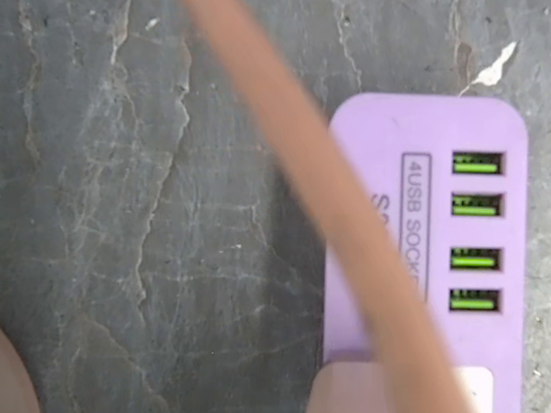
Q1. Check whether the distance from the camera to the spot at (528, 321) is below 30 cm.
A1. yes

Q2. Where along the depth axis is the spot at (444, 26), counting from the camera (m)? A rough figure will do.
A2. 0.15 m

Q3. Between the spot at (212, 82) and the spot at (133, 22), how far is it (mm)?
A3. 27 mm

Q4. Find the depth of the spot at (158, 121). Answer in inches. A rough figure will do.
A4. 6 in

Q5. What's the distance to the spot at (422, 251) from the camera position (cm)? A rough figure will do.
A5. 11 cm

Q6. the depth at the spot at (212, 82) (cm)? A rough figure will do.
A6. 16 cm

